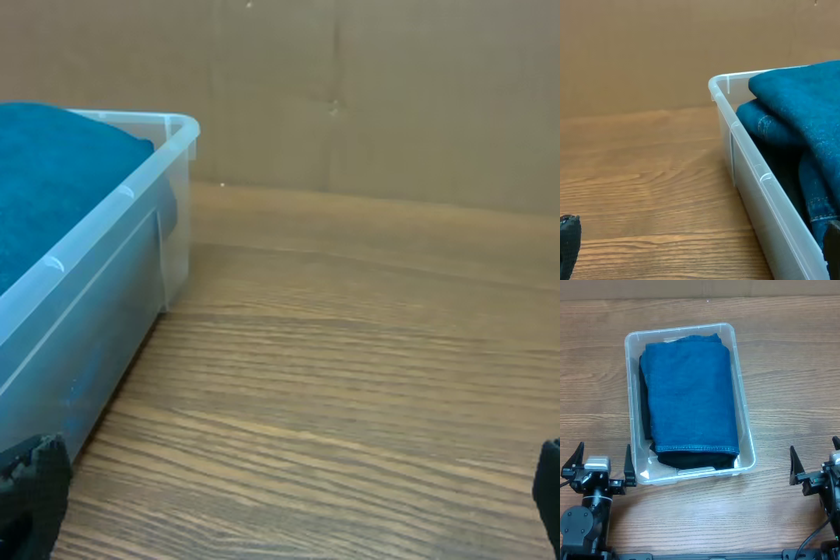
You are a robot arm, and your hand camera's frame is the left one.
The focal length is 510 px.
[request] Which way is the container @ 58,296 from the fingertips, left or right, and how far (centimetres)?
[reply] Left 10.9 centimeters
[request] I want to know how far the container @ 58,296 is from the camera. I need it in centimetres.
[reply] About 22.4 centimeters
